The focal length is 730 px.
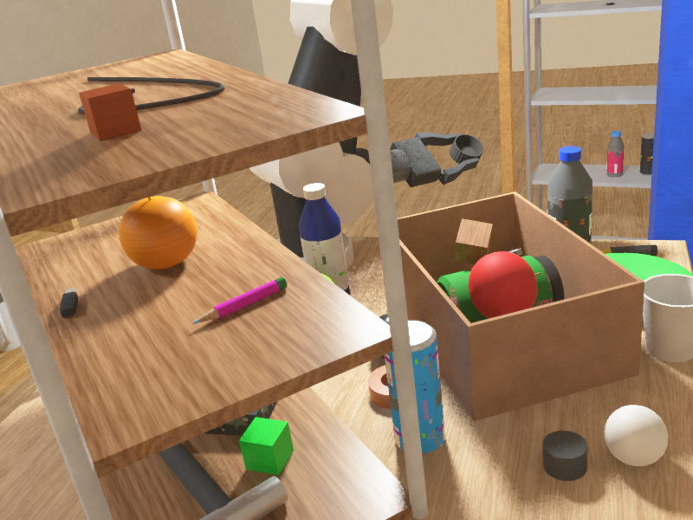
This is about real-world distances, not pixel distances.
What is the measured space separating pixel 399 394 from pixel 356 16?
0.307 meters

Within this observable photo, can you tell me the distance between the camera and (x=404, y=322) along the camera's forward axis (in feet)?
1.918

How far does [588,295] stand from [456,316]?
0.452 feet

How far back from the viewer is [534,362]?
778mm

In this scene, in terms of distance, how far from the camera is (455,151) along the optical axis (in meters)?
1.268

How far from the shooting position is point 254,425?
0.749 m

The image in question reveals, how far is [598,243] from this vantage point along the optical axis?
3.677 ft

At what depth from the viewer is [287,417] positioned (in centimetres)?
81.4

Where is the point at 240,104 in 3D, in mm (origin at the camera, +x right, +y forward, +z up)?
(-85, 587, 125)

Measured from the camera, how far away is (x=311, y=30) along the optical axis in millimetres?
1045

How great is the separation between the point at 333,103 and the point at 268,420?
0.354m

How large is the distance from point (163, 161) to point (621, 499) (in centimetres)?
50.3

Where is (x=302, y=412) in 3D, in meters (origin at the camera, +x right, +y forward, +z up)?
(-0.049, 0.819, -0.170)

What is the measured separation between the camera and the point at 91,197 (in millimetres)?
439

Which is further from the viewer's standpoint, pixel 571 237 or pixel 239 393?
pixel 571 237

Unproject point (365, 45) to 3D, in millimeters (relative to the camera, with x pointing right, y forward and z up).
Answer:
(13, 488, 143)

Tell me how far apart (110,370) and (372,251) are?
2.132ft

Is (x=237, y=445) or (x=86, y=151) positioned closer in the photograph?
(x=86, y=151)

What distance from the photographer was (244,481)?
0.730 m

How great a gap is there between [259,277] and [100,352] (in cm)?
16.7

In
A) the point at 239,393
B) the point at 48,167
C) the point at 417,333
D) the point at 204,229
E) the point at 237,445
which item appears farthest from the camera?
the point at 204,229

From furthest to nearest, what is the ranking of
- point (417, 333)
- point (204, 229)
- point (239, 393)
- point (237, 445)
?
point (204, 229) → point (237, 445) → point (417, 333) → point (239, 393)

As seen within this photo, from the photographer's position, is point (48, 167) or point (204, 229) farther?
point (204, 229)
